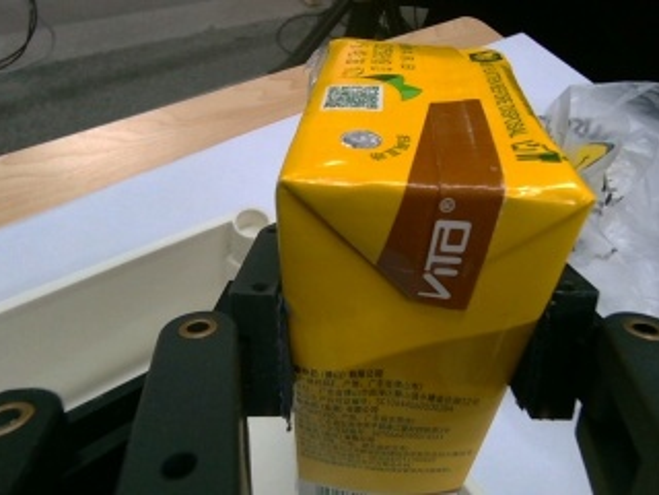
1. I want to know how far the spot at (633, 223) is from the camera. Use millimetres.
Maybe 385 millimetres.
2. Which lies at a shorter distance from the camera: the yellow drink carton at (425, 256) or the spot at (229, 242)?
That's the yellow drink carton at (425, 256).
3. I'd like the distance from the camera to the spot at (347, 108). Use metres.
I'd say 0.076 metres.
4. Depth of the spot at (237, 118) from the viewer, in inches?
Around 15.5 inches.
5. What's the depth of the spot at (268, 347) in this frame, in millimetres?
It's 78 millimetres away.
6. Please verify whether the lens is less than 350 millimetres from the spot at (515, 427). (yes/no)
Yes
